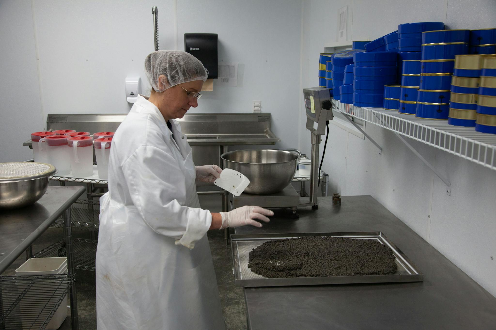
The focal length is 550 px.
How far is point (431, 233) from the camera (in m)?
1.992
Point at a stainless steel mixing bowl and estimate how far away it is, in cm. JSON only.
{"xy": [263, 168], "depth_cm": 227.1}
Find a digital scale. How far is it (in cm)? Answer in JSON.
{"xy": [289, 193], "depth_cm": 237.0}
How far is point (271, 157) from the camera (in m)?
2.599
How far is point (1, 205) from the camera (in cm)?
211.5
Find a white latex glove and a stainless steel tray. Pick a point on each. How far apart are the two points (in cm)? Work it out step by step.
White latex glove: at (245, 216), depth ≈ 196.7 cm
Stainless steel tray: at (260, 280), depth ≈ 177.8 cm
Difference in the image plane ≈ 19.5 cm
Depth difference = 196.7 - 177.8 = 18.9 cm
Distance = √(difference in the image plane² + depth difference²) = √(19.5² + 18.9²) = 27.2 cm
